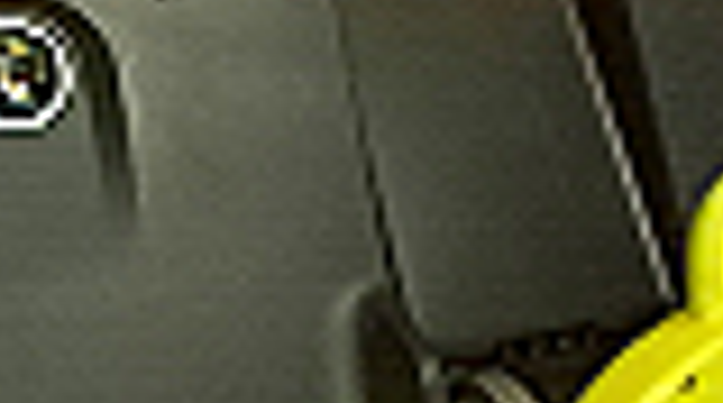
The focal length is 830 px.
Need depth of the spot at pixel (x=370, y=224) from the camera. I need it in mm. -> 446 millimeters.
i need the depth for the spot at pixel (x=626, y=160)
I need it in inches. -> 21.1 inches.
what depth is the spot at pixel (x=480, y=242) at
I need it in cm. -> 49.5 centimeters.
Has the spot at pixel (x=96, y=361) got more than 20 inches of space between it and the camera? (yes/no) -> No.
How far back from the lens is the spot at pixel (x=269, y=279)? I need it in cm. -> 42.5 centimeters.
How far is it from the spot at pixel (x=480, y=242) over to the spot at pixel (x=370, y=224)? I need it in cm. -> 8.3 centimeters.
